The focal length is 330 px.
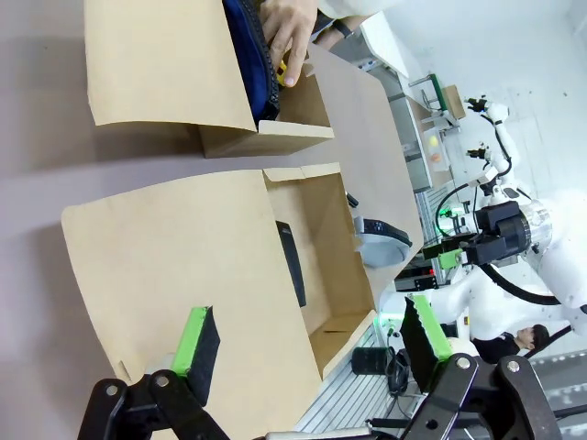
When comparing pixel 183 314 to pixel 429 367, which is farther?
pixel 183 314

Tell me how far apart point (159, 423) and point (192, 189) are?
0.646 ft

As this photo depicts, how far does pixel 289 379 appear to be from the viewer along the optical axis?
0.298m

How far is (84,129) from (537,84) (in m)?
3.530

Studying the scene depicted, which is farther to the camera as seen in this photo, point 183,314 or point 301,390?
point 301,390

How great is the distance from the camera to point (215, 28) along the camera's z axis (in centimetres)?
29.9

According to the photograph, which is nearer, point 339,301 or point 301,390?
point 301,390

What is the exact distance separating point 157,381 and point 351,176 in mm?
658

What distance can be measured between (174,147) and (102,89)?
18.0 centimetres

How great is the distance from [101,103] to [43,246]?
137mm

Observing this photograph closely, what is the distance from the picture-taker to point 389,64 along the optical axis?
1.292 metres

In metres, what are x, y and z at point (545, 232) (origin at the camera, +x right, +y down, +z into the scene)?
(0.412, 0.011, 0.432)

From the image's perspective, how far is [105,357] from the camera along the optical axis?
9.63 inches

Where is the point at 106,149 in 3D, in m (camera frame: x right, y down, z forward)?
(-0.181, -0.073, 0.282)

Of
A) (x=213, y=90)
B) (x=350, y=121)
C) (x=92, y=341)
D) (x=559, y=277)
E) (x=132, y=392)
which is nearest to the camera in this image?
(x=132, y=392)

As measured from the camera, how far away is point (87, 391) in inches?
8.72

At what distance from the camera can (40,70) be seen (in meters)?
0.225

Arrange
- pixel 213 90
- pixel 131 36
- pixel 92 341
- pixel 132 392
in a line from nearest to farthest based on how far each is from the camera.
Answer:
pixel 132 392
pixel 131 36
pixel 92 341
pixel 213 90

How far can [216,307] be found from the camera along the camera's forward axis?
25.3cm

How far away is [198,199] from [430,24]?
3073 mm

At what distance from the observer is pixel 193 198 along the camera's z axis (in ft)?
0.841

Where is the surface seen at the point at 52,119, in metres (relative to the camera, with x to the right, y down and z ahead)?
(-0.220, -0.097, 0.237)

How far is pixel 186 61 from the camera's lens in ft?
0.831
